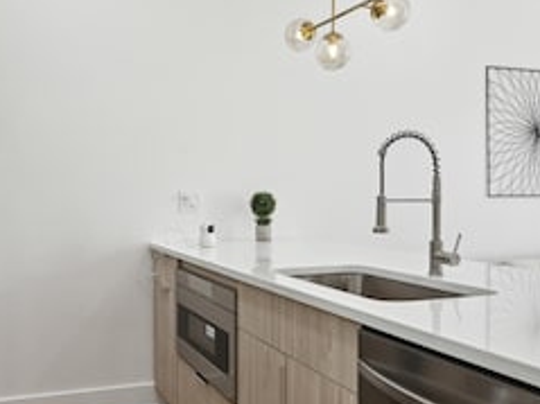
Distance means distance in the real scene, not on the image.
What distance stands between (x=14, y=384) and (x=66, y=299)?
495 mm

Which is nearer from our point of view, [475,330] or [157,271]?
[475,330]

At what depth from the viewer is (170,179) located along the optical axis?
3301 mm

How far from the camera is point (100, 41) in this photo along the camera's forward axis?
3.16m

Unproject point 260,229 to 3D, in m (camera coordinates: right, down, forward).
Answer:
(-0.06, 0.14, 3.09)

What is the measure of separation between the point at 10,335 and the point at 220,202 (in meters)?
1.32

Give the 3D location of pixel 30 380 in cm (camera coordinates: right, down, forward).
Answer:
(-123, 91, 295)

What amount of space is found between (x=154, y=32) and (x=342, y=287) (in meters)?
1.84

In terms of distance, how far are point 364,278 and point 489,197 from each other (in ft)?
7.84

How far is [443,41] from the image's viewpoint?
4188 mm

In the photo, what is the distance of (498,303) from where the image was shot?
1.50 meters

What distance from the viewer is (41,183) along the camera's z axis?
3015mm

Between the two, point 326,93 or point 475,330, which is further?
point 326,93

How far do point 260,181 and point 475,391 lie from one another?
253 centimetres

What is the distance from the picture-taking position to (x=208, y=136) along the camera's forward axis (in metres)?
3.41

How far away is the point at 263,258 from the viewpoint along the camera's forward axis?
247cm

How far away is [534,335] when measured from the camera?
116cm

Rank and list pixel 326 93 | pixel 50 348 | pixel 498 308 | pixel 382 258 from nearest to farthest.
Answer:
pixel 498 308
pixel 382 258
pixel 50 348
pixel 326 93

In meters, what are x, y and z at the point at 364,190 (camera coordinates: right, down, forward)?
(0.56, -0.07, 3.86)

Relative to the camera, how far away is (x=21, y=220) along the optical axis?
117 inches

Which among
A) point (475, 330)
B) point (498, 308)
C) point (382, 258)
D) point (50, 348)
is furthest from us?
point (50, 348)

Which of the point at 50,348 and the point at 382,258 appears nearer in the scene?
the point at 382,258

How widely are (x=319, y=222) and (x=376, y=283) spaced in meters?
1.54
